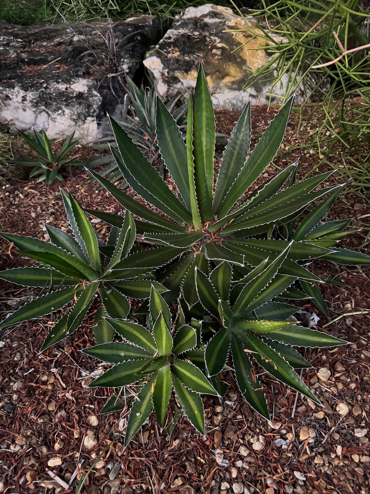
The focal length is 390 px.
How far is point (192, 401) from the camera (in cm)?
84.5
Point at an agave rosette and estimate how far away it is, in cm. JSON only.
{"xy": [254, 330], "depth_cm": 88.0}
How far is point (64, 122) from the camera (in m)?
1.770
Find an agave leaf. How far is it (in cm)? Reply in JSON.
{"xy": [203, 145], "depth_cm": 98.5}
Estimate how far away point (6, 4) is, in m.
2.510
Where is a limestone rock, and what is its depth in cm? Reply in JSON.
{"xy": [214, 59], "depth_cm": 178.7}
